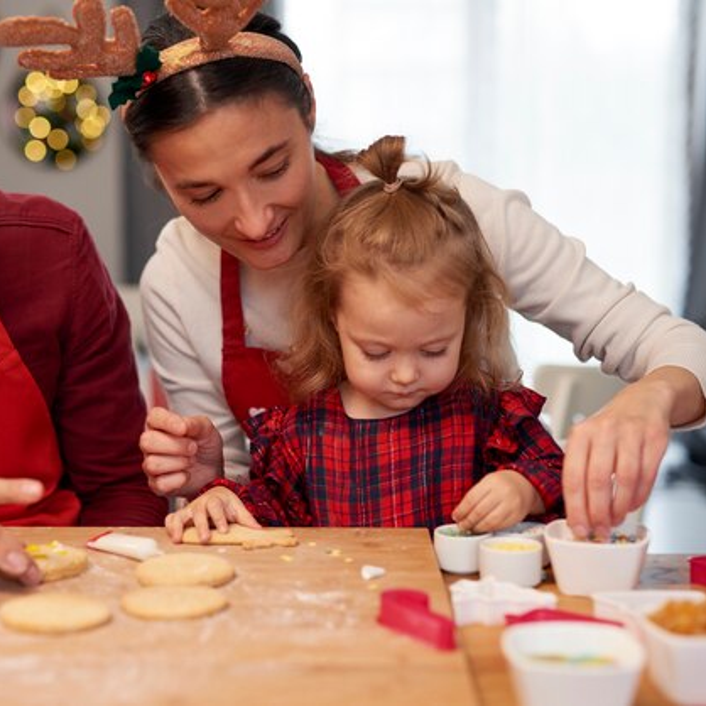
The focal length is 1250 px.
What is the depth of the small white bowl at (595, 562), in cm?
123.1
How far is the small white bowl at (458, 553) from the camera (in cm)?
133.8
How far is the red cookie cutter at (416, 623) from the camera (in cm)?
109.5
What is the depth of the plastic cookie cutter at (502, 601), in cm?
117.1
